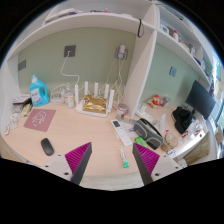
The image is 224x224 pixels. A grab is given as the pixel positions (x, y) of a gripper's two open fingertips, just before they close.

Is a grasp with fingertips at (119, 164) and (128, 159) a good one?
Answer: Yes

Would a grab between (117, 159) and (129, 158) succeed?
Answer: Yes

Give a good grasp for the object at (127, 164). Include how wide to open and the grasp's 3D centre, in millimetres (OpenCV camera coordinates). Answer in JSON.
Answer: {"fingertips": [[119, 159], [127, 158]], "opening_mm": 39, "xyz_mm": [55, 227, 376]}

